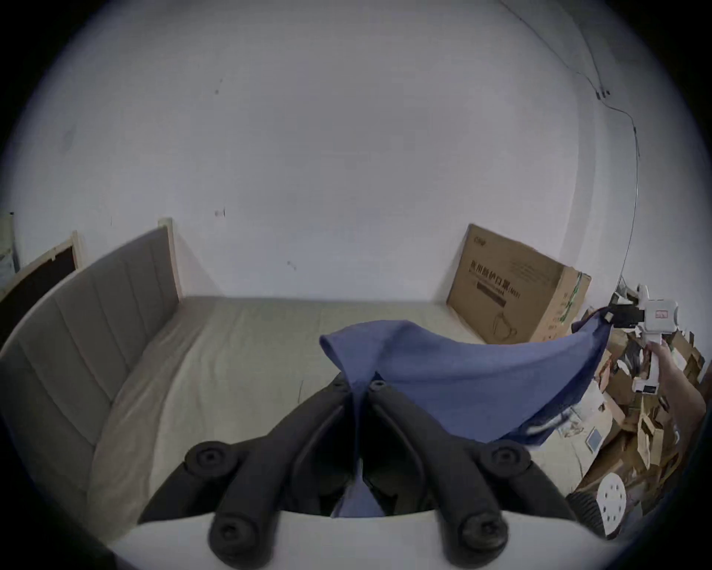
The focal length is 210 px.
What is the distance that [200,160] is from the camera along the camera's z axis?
606 millimetres

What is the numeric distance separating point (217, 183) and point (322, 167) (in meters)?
0.444

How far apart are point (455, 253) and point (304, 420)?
121.5cm

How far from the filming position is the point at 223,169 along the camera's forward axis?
2.161 ft

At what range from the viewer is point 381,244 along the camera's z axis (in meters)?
0.982

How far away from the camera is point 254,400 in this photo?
0.474m

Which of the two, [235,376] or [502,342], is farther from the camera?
[502,342]

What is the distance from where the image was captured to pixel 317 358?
665mm

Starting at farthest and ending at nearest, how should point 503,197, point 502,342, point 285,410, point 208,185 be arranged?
point 503,197
point 502,342
point 208,185
point 285,410

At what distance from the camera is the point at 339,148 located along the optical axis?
743mm

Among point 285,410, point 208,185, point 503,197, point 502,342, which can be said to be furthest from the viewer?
point 503,197

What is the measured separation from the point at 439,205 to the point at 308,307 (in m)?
0.811

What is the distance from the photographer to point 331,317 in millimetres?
899

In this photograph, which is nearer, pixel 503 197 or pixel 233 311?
pixel 233 311

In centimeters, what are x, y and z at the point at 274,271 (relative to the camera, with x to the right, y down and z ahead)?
(-37.2, -6.8, 91.3)

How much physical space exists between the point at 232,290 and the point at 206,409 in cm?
61.6

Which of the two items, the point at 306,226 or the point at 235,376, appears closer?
the point at 235,376

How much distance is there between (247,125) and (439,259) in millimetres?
1137

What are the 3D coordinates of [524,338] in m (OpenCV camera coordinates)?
(0.712, 0.223, 0.693)

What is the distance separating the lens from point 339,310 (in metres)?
0.968

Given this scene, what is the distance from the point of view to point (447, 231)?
103.1 cm

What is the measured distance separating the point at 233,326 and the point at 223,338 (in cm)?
7.5

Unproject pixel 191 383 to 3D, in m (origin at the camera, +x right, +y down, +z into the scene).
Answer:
(-0.479, 0.283, 0.447)
